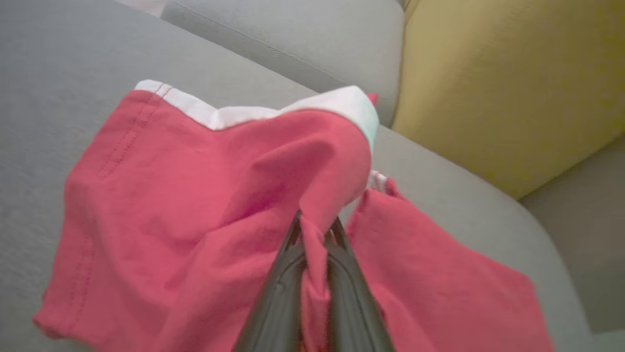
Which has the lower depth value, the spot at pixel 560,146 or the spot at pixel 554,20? the spot at pixel 554,20
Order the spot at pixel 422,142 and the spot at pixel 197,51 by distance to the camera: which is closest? the spot at pixel 197,51
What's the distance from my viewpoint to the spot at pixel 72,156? about 173 mm
